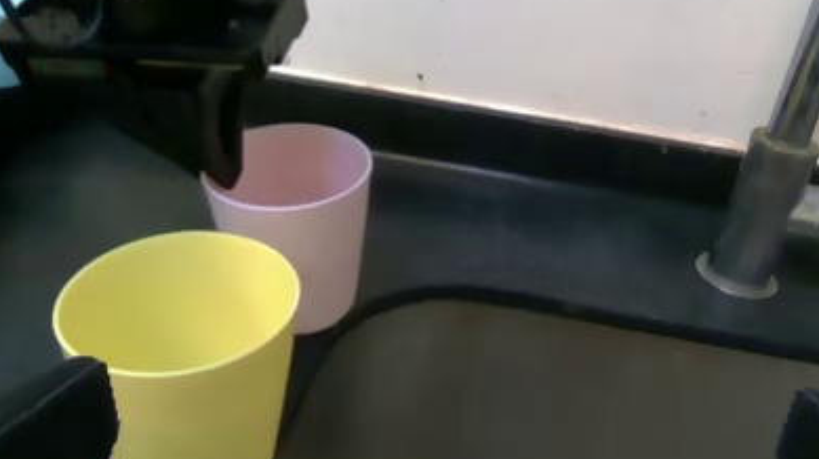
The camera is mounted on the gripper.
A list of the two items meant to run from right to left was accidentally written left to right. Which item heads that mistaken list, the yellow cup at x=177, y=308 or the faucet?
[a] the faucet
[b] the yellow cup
[b] the yellow cup
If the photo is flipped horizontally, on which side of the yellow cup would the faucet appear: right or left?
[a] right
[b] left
[b] left
